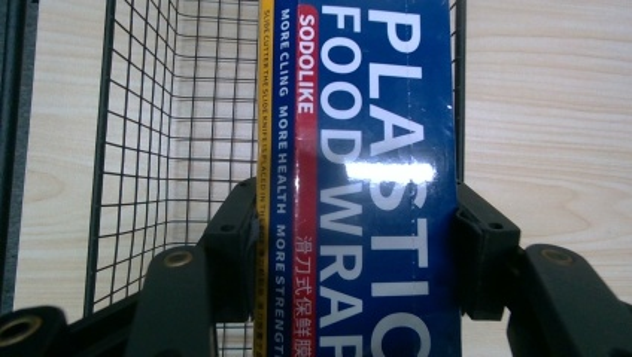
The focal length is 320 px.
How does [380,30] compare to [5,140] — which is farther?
[5,140]

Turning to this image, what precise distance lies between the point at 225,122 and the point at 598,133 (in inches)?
10.16

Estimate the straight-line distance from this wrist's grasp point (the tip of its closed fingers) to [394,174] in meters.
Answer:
0.034

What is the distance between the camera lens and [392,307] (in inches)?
3.04

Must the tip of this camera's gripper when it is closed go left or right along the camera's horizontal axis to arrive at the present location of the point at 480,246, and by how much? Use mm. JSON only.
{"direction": "right", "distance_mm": 27}

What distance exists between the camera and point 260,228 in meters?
0.080

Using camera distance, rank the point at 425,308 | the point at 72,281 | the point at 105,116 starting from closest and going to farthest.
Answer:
the point at 425,308 → the point at 105,116 → the point at 72,281

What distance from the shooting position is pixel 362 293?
7.7cm

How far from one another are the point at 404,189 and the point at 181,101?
171mm

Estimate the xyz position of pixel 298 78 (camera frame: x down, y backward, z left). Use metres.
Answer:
(-0.026, -0.082, 0.004)

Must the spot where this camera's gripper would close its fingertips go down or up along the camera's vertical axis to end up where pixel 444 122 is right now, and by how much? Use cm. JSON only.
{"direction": "up", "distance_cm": 2.2}

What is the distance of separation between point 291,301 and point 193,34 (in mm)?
193

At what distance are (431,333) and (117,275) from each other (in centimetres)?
19.6

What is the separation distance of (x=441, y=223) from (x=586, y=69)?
0.771ft

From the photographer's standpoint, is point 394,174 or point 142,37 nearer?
point 394,174

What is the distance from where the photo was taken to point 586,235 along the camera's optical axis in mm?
223

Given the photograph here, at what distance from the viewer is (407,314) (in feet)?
0.254

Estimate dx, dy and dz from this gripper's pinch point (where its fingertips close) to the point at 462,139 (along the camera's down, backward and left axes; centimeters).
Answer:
(-2.4, -2.3, -5.2)

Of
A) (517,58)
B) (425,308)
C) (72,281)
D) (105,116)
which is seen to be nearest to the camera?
(425,308)

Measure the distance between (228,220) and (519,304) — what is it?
66 millimetres

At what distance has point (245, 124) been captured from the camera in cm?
20.7

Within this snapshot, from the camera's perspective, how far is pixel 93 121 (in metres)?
0.201

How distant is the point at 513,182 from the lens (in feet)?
0.726

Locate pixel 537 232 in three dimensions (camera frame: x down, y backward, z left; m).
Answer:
(0.037, -0.221, -0.152)

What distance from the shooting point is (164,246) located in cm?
20.1

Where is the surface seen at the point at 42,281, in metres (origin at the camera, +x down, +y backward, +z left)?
(0.063, -0.197, 0.168)

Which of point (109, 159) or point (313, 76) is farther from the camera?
point (109, 159)
